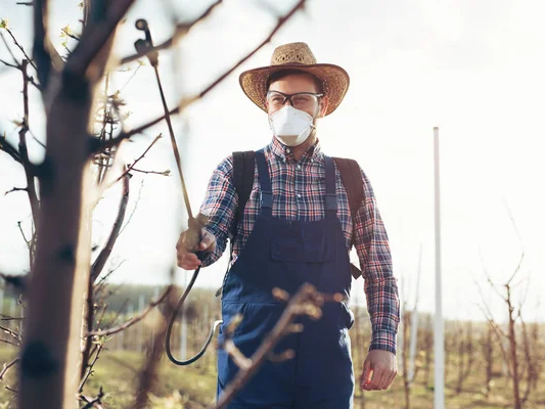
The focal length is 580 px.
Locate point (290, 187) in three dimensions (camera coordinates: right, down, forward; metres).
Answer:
(0.08, -0.07, 2.40)

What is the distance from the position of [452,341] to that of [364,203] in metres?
16.5

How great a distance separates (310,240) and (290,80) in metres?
0.79

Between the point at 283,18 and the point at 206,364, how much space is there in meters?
15.0

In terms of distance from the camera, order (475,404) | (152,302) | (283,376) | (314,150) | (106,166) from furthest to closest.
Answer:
(475,404) > (314,150) > (283,376) > (106,166) > (152,302)

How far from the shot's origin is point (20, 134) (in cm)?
106

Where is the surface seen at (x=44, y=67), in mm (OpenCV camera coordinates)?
(-288, -173, 725)

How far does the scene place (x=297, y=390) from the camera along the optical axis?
208 centimetres

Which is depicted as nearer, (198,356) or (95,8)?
(95,8)

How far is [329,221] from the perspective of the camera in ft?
7.66

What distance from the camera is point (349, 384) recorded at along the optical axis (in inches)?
86.4

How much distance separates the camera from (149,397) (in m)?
0.56

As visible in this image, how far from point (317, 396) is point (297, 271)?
457 millimetres

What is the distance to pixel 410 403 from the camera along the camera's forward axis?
10.3 m

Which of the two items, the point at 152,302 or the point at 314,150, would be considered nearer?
the point at 152,302

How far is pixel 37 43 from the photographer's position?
2.39 ft

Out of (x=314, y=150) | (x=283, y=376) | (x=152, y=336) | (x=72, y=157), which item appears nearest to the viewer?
(x=152, y=336)

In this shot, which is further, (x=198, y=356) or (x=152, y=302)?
(x=198, y=356)

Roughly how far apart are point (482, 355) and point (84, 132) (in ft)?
56.4

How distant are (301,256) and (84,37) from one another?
1604 millimetres

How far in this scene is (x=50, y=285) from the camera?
2.06ft

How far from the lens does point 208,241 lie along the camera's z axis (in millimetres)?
1656

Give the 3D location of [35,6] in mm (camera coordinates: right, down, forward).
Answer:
(-304, -253, 734)
